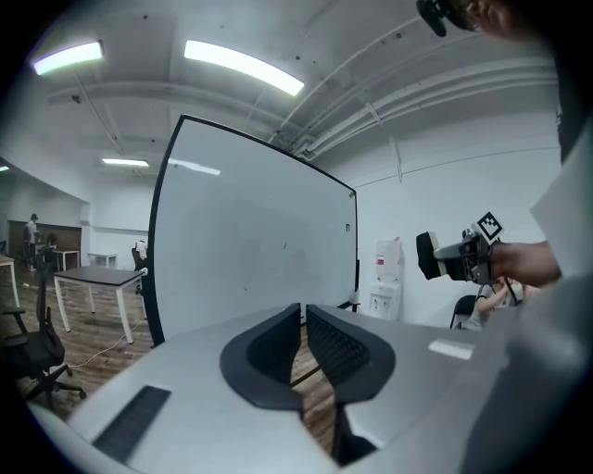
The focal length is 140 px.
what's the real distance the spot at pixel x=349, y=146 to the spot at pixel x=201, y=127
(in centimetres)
245.1 cm
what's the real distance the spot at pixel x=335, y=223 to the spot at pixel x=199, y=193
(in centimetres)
77.4 cm
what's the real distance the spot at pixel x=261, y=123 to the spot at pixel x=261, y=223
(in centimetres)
266.8 cm
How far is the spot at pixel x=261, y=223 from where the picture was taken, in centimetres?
57.0 cm
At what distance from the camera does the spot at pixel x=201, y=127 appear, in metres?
0.399 m
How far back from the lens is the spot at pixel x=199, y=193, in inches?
16.3 in
